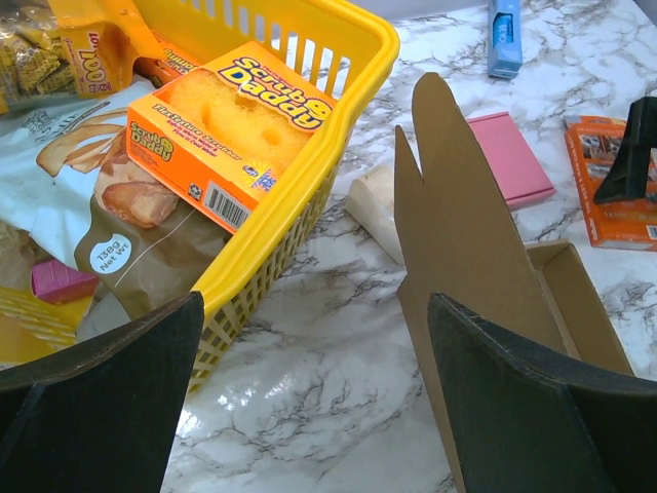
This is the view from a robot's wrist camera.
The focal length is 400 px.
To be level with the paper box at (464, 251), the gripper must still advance 2 inches.
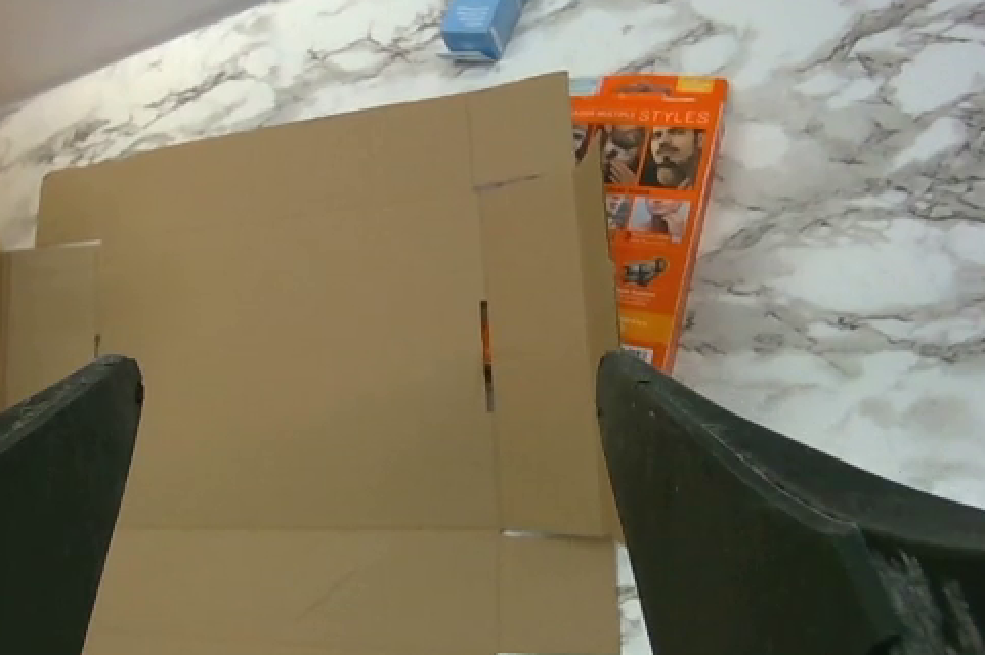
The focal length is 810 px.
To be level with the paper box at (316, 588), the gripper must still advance 3 inches.
